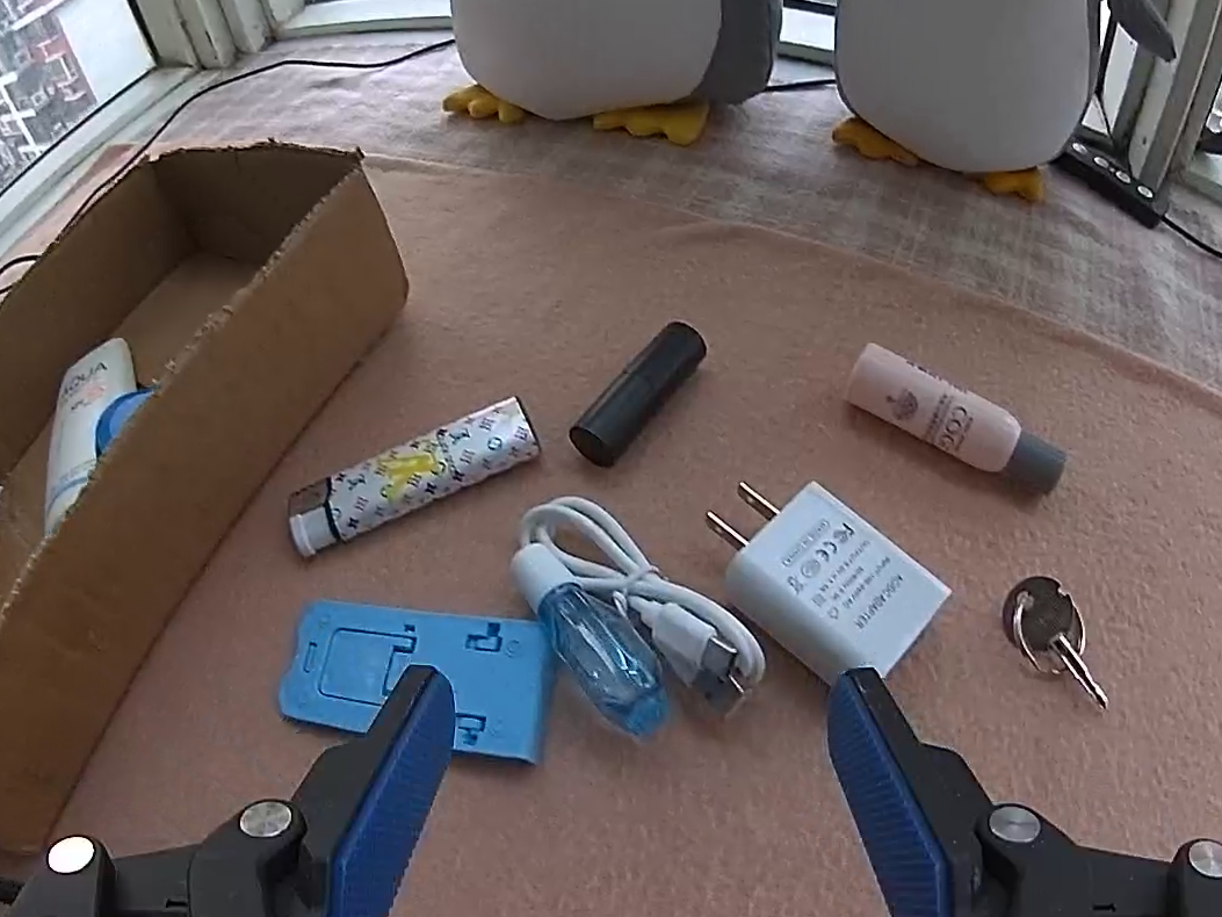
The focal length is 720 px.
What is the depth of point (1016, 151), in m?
0.263
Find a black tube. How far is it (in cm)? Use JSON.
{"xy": [638, 392], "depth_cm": 21.3}
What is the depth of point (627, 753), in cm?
17.0
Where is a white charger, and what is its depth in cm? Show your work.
Position in the image: (839, 587)
Endpoints: (766, 632), (862, 515)
Apparent span = √((862 − 766)² + (632 − 515)²) = 151 px
True span ≈ 3.7 cm
Depth = focal length × true span ÷ apparent span = 720 × 3.7 ÷ 151 = 17.6 cm
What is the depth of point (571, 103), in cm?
32.0
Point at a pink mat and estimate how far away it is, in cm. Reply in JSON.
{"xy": [752, 907], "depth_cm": 14.6}
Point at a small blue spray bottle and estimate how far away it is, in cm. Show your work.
Position in the image: (607, 657)
Endpoints: (561, 660), (621, 614)
Apparent span = √((621 − 561)² + (660 − 614)²) = 76 px
True span ≈ 1.7 cm
Depth = focal length × true span ÷ apparent span = 720 × 1.7 ÷ 76 = 16.1 cm
